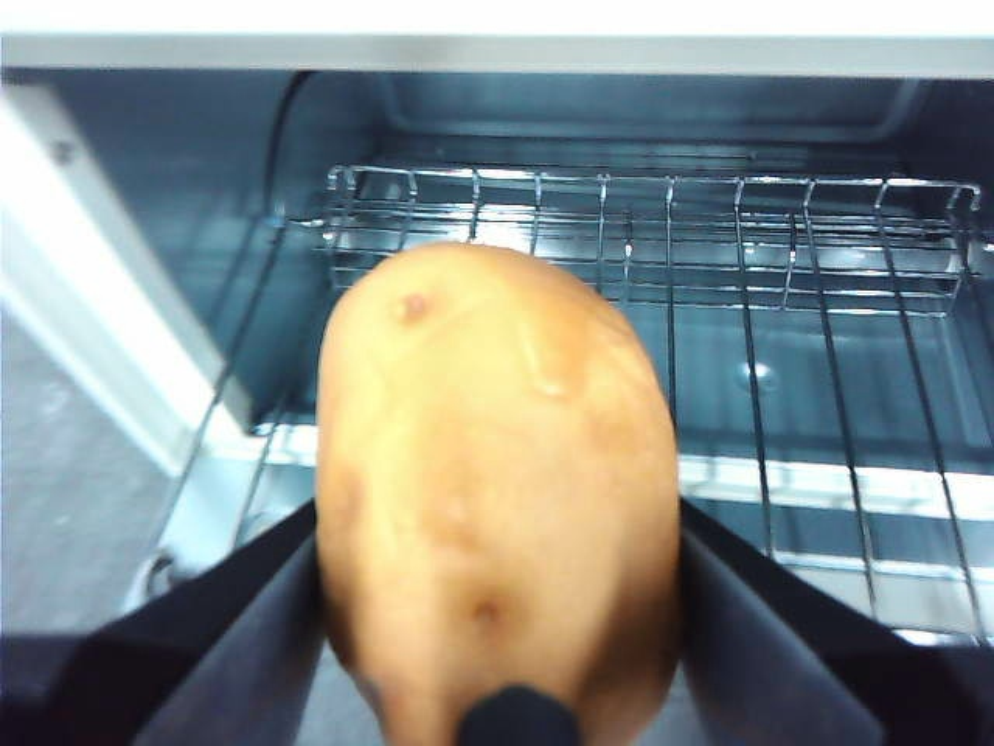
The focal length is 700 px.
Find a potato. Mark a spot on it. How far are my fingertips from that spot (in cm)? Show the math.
Where the fingertips would meet: at (508, 505), depth: about 13.4 cm
Potato: at (499, 505), depth: about 8.4 cm
Ahead = object depth - fingertip depth = 8.4 - 13.4 = -5.0 cm
Right of the fingertips: about -0.1 cm
Down from the fingertips: about -1.0 cm
Distance = sqrt(ahead^2 + right^2 + down^2) = sqrt((-5.0)^2 + (-0.1)^2 + (-1.0)^2) = 5.1 cm
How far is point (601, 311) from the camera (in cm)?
10.2
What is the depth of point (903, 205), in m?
0.333
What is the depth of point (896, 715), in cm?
6.6
